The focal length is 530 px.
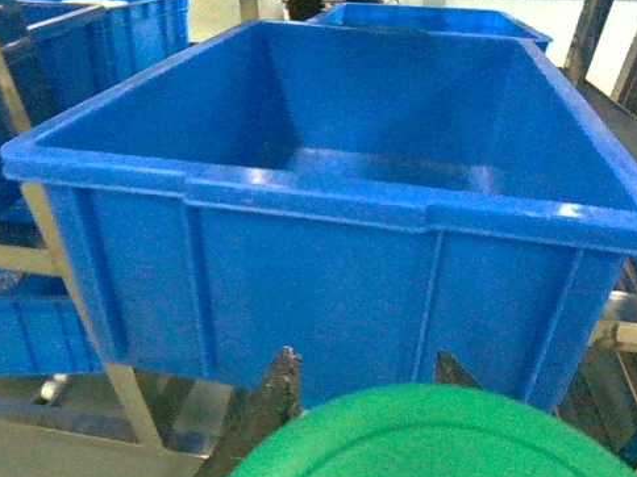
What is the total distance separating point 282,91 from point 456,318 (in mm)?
501

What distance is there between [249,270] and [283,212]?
55 mm

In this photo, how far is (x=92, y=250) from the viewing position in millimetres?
309

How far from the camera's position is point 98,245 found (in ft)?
1.014

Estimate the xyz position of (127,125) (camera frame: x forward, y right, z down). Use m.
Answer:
(0.390, -0.142, -0.084)

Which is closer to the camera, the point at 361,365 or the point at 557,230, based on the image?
the point at 557,230

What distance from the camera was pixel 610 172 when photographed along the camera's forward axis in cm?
29.2

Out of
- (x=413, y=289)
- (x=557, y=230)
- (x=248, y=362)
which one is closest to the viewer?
(x=557, y=230)

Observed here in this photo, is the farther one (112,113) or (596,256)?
(112,113)

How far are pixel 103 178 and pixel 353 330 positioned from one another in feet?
0.526

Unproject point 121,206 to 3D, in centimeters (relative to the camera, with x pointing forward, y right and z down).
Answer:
(29.1, -10.9, -1.7)

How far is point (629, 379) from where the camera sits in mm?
912

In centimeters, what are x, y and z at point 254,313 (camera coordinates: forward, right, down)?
(31.5, -3.8, 4.5)

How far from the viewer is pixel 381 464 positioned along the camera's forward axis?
0.066 m

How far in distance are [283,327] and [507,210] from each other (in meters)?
0.147

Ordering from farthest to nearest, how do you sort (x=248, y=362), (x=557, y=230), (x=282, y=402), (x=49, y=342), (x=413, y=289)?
(x=49, y=342) → (x=248, y=362) → (x=413, y=289) → (x=557, y=230) → (x=282, y=402)

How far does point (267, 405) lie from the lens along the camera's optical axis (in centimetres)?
8.6

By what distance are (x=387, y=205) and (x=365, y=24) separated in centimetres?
86.4

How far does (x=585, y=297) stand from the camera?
26.8 centimetres

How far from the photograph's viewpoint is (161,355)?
1.178ft

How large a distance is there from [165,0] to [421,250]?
0.878 m

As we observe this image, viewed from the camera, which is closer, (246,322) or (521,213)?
(521,213)

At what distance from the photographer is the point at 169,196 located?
27.2cm
